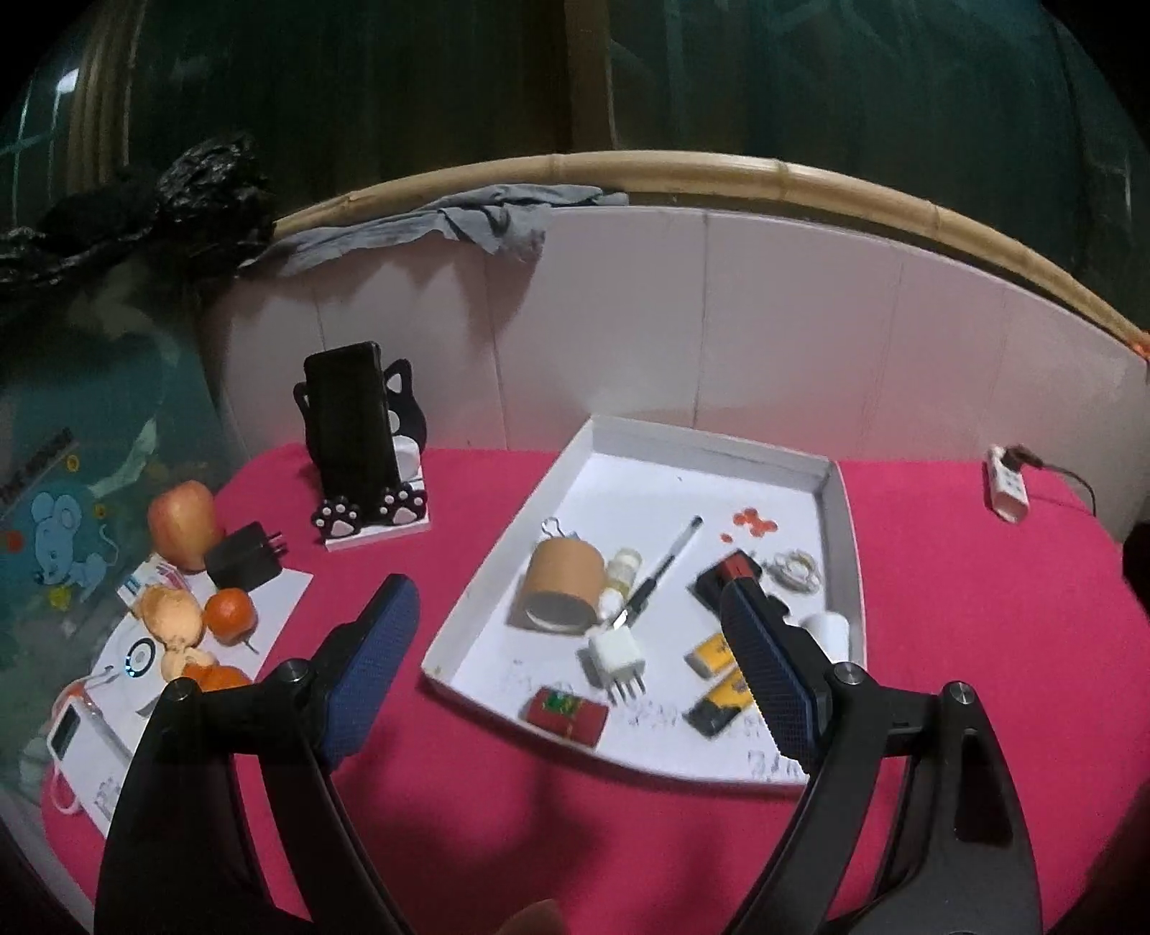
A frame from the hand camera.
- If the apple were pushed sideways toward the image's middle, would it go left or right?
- Right.
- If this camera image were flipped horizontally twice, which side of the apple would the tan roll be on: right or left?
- Right.
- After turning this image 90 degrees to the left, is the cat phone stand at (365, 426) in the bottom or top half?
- Bottom.
